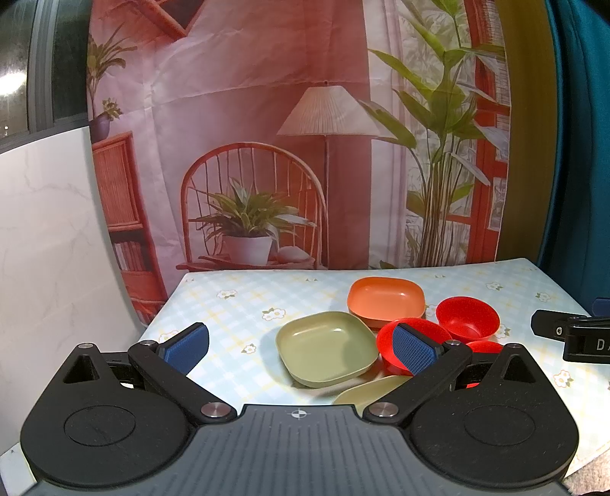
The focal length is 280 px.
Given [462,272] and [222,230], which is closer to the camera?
[462,272]

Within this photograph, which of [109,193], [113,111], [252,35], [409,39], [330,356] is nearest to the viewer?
[330,356]

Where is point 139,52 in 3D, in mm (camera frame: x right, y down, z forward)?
(-446, -573, 548)

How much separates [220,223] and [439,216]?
0.59 m

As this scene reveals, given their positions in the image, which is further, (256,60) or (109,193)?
(109,193)

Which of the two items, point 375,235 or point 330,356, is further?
point 375,235

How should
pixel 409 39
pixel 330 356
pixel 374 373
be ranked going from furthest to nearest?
pixel 409 39 > pixel 330 356 > pixel 374 373

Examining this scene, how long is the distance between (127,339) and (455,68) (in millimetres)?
1535

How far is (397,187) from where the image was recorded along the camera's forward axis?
26.23 inches

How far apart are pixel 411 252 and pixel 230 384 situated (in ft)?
1.88

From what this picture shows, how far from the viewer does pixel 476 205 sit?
0.65 m

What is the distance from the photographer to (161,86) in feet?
1.96

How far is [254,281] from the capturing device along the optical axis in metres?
0.68

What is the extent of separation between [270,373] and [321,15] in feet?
2.47

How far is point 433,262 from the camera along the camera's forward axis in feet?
2.42

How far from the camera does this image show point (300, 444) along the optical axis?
50mm

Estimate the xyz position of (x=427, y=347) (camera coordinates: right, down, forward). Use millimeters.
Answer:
(51, 35, 102)

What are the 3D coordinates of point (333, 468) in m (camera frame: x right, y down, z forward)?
(0.007, 0.040, 0.043)

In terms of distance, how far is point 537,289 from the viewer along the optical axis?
1.709 feet

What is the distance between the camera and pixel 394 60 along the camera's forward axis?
1.701 ft

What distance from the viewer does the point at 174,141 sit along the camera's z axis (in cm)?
67.2

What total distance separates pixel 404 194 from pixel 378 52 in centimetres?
36.2

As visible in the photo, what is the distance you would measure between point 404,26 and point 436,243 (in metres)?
0.57
